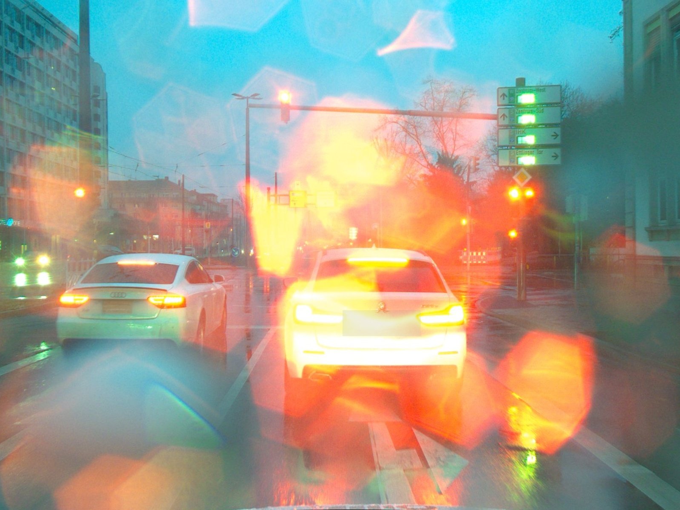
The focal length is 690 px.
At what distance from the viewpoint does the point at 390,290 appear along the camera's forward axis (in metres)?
6.24

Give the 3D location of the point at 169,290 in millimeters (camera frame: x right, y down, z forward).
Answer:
(-2144, 418, 8642)

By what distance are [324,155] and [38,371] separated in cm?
6505

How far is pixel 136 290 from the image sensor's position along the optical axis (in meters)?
8.50

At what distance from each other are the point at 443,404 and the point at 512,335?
848 millimetres

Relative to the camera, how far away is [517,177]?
19856 mm

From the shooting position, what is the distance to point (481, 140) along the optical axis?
19.9 meters

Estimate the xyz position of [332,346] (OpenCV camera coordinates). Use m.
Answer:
(-0.07, 0.78, 6.15)

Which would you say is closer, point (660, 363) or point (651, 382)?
point (651, 382)

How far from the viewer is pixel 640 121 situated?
2118 cm

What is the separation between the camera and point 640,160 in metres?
21.3

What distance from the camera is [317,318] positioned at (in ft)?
20.4

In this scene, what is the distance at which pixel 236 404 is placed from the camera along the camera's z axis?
20.9 ft

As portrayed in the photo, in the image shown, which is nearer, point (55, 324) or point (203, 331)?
point (55, 324)

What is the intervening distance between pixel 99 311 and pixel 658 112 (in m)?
17.4

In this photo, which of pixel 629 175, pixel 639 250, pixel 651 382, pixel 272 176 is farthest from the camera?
pixel 272 176

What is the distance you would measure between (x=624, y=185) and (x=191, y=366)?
14.7m

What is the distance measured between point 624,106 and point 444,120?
4.96 metres

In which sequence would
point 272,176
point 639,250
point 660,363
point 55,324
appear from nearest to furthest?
point 55,324
point 660,363
point 639,250
point 272,176

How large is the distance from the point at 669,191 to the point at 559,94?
13.3ft

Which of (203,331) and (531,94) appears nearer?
(203,331)

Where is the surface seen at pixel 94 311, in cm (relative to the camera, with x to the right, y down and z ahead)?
(-303, 66, 848)

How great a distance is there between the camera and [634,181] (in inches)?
847
